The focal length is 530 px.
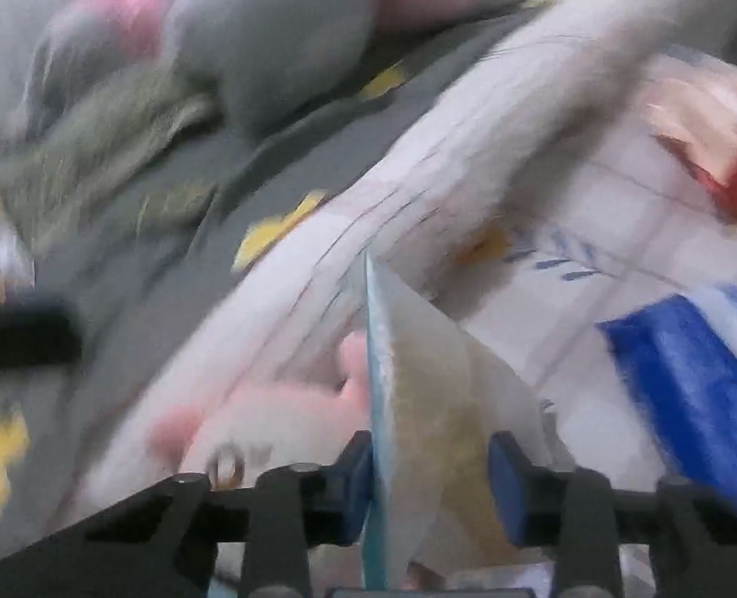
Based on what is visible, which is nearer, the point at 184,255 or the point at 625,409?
the point at 625,409

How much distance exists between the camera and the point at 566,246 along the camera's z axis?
1.000ft

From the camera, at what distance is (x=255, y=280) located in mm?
283

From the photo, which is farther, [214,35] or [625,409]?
[214,35]

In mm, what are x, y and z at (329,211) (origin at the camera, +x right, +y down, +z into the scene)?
(-23, -51, 305)

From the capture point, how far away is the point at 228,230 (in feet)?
1.172

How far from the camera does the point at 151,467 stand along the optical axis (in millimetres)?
222

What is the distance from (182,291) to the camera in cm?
32.0

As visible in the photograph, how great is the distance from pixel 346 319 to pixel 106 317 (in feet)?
0.627

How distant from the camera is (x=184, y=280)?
0.333 meters

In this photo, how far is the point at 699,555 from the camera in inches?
2.17

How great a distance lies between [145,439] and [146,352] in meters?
0.066

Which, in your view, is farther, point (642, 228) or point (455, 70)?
point (455, 70)

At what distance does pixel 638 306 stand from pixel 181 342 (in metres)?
0.250

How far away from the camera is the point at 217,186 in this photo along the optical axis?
0.385 meters

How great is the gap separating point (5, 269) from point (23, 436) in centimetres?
27.3

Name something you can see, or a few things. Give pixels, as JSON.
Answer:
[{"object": "thin packet", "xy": [422, 425]}]

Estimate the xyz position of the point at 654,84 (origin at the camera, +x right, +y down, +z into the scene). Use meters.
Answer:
(0.243, -0.194, 0.389)
